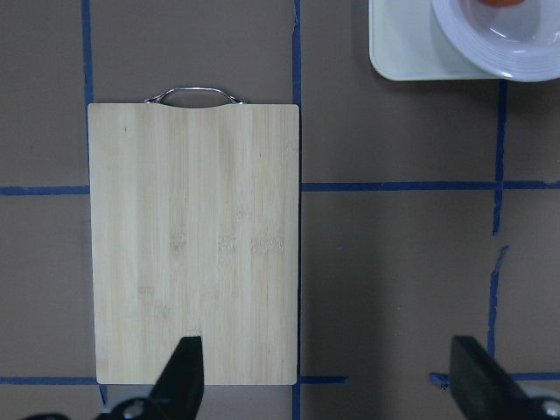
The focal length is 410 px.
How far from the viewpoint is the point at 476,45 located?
0.467 metres

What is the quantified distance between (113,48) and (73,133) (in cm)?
11.0

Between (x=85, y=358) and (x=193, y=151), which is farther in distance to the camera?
(x=85, y=358)

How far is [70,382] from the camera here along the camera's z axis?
1.673ft

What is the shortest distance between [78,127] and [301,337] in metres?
0.368

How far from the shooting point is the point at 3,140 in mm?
481

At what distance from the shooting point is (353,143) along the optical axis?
48.0 centimetres

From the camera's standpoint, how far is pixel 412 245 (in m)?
0.488

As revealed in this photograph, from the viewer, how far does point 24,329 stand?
504mm

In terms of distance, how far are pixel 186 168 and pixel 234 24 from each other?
17.5 centimetres

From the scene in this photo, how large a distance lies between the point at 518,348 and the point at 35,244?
605mm

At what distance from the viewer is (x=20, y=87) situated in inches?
18.72

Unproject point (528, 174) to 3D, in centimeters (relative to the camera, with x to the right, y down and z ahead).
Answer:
(29.2, -4.4, 47.9)

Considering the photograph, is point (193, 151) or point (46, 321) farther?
point (46, 321)

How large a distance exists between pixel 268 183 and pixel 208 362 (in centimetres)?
23.0

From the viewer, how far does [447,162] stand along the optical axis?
0.480 metres

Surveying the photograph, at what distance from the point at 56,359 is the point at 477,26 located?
0.646 m

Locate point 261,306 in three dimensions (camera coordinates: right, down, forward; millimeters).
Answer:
(-25, 114, 488)

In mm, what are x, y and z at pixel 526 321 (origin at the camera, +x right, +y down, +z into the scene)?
(298, 134, 494)

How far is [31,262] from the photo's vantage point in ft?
1.624
